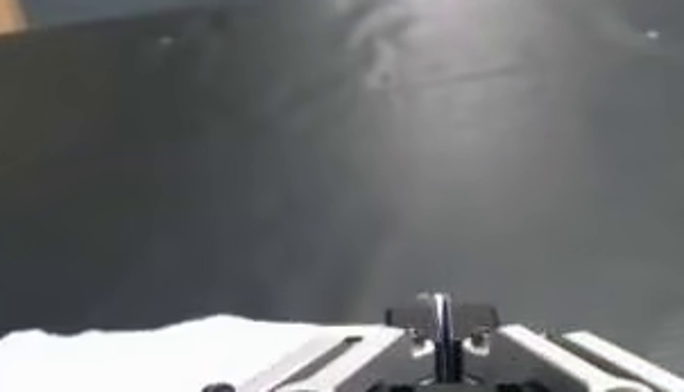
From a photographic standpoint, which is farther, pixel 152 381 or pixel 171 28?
pixel 171 28

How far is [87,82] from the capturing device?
43.4 cm

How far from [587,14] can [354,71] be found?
0.14 metres

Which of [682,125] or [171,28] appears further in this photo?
[171,28]

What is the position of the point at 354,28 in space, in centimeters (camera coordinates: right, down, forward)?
(0.8, -9.9, 43.6)

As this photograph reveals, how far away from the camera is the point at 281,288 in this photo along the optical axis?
268 mm

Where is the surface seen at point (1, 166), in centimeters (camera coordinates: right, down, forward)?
(-16.3, -1.5, 37.2)

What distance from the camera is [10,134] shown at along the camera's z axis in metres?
0.40

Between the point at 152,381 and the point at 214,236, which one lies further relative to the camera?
the point at 214,236

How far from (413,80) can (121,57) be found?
188 millimetres

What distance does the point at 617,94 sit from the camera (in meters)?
0.33

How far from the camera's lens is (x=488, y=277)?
0.833 ft

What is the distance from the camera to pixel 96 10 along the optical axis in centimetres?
299.7

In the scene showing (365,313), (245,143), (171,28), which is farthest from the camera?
(171,28)

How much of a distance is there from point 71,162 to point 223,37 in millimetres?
135

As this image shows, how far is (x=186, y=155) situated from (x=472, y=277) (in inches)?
6.21

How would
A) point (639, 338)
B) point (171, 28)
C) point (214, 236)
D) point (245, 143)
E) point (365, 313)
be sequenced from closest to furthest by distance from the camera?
point (639, 338)
point (365, 313)
point (214, 236)
point (245, 143)
point (171, 28)

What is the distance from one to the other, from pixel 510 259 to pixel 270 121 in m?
0.15

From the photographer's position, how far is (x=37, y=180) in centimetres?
35.4

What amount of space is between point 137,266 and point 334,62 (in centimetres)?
16.6

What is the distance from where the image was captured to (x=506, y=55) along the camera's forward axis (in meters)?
0.38

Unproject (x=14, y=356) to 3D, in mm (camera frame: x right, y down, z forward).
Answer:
(-104, 51, 252)

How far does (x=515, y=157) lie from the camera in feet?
1.01
